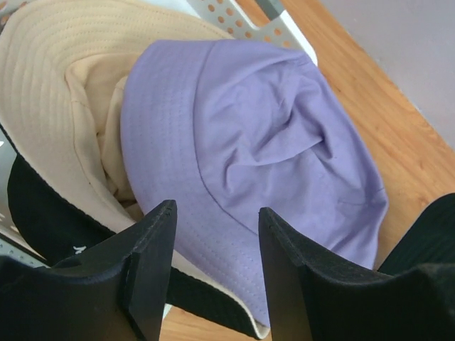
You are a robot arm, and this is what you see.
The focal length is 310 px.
For someone opposite the camera, to bring the lavender hat at (245, 135) closer to the beige hat at (47, 78), should I say move it to your left or right? Answer: right
If the gripper is at the image centre, which way, right or left, must it move in the image to reach the beige hat at (47, 78)? Answer: left
